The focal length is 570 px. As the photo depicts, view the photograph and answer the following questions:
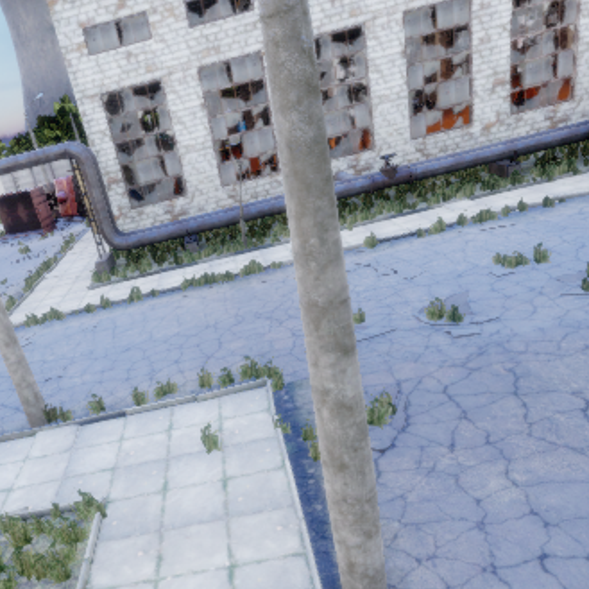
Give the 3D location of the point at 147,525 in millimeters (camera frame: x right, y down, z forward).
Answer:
(-2191, 3456, 7929)

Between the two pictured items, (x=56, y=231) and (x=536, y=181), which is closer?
(x=536, y=181)

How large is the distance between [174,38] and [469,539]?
25.4m

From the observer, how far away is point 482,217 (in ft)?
67.3

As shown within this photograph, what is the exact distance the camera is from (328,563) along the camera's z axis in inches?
269

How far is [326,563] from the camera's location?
269 inches

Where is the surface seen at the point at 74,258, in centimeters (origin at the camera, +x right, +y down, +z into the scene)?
(-1165, -186, 2959)

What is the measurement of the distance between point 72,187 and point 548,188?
106 feet

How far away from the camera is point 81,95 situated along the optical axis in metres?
26.8

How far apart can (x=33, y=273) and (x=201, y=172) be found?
984cm

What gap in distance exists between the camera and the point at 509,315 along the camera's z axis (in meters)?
13.2

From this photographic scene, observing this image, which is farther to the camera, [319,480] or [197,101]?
[197,101]

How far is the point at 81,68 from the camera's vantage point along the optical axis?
26489 mm

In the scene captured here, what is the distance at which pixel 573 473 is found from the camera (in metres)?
7.95

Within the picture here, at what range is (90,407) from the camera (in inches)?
479

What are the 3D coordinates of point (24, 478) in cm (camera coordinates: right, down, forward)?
(-505, 340, 966)

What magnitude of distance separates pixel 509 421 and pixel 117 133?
3161 cm

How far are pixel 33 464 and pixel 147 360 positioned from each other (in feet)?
15.1

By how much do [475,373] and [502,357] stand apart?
0.76 m

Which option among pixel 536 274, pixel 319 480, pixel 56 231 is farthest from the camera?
pixel 56 231

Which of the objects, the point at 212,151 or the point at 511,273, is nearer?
the point at 511,273

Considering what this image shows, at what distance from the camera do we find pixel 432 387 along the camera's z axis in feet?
35.2

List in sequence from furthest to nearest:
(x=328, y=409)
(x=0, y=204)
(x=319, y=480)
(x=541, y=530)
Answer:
(x=0, y=204) → (x=319, y=480) → (x=541, y=530) → (x=328, y=409)
